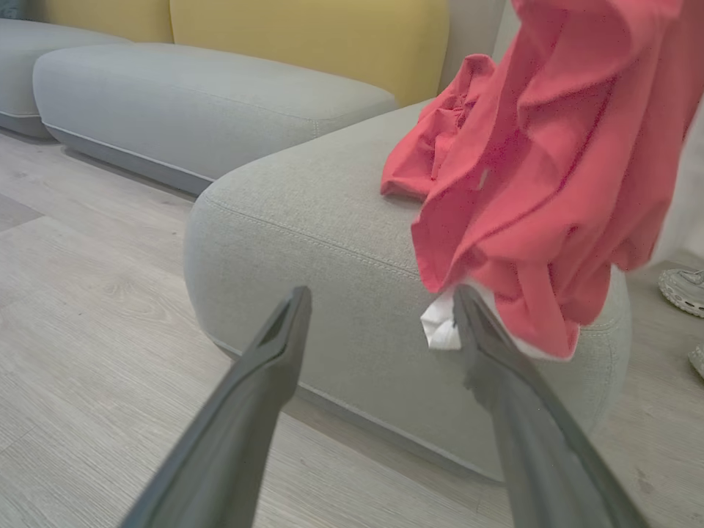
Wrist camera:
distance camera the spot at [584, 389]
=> 33.7 cm.
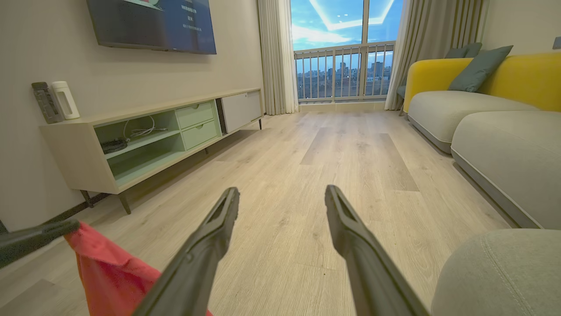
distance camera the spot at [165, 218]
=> 114.0 cm.
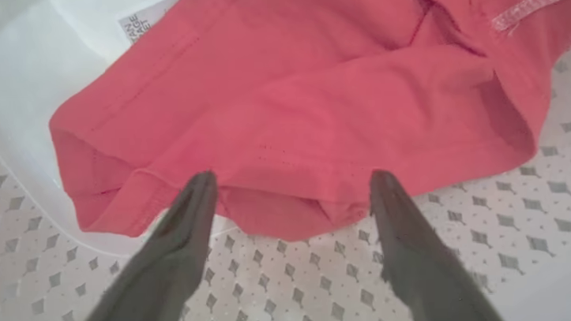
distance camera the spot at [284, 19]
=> 16.8 cm.
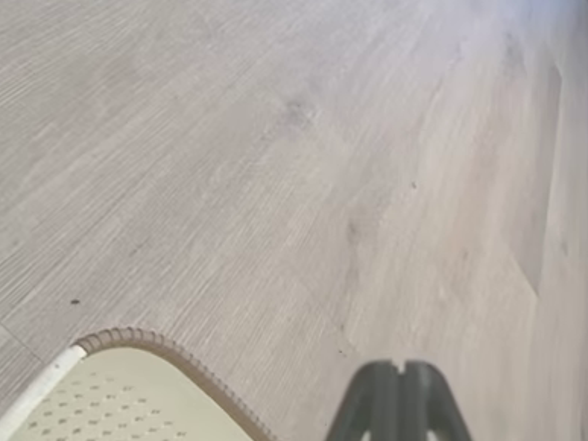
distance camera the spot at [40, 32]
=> 72.9 cm.
